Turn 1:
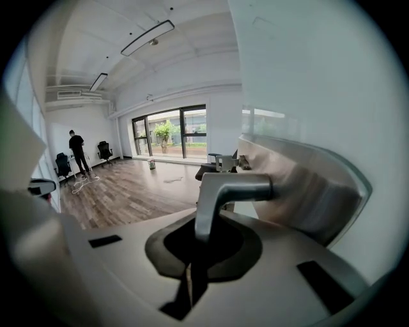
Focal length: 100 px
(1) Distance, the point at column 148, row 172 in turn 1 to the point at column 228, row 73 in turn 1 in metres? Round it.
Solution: around 3.3 m
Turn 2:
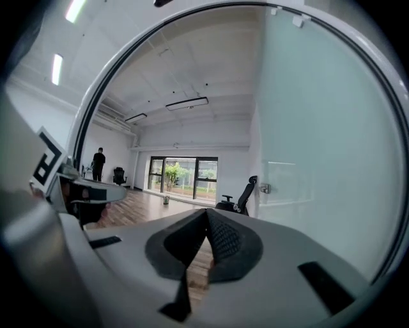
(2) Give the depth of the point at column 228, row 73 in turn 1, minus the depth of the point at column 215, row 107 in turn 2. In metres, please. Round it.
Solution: -1.2 m
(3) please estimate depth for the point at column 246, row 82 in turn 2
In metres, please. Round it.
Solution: around 1.9 m
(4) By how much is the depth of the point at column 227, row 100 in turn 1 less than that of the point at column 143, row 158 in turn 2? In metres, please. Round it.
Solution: 2.4 m
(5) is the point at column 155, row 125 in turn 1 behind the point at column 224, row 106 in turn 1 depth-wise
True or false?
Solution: true
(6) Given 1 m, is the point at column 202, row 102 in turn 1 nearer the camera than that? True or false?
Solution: false
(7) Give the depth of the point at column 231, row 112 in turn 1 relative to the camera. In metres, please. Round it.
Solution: around 2.2 m
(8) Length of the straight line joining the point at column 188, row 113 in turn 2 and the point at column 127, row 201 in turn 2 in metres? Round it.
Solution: around 3.8 m
